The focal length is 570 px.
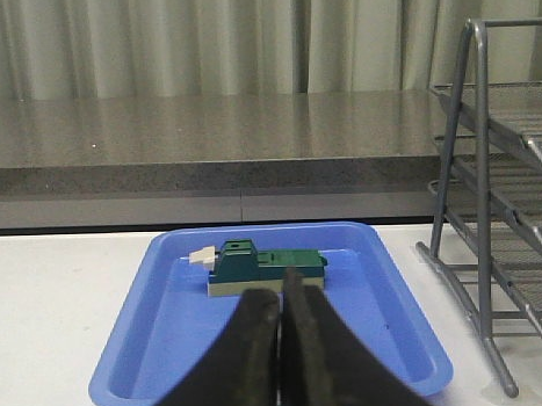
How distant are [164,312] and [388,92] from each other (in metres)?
0.873

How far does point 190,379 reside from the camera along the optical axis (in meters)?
0.082

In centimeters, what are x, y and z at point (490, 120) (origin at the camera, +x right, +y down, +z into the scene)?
(17.5, -6.6, 45.3)

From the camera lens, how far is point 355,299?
0.565 m

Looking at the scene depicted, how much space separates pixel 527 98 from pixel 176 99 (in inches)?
30.94

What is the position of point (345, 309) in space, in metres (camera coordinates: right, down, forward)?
(0.072, 0.102, 0.549)

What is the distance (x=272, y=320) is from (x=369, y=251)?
0.527 meters

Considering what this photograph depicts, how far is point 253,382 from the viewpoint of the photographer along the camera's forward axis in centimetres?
8.2

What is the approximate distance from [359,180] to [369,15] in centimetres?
61.8

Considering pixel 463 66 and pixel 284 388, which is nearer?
pixel 284 388

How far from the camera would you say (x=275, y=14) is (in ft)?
4.047

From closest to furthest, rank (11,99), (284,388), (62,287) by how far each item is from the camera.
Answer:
(284,388)
(62,287)
(11,99)

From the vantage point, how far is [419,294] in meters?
0.577

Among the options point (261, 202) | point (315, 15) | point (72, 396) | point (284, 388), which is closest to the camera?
point (284, 388)

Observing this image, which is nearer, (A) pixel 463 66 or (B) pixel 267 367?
(B) pixel 267 367

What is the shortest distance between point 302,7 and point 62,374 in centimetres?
98.2

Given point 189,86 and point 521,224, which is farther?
point 189,86

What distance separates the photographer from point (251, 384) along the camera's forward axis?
0.265 feet

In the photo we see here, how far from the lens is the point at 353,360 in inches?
3.37

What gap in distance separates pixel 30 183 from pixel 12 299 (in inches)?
7.68

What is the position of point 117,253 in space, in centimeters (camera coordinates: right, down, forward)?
(-18.7, 6.1, 69.9)

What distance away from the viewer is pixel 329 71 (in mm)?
1290

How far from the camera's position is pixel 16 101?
1.291 metres
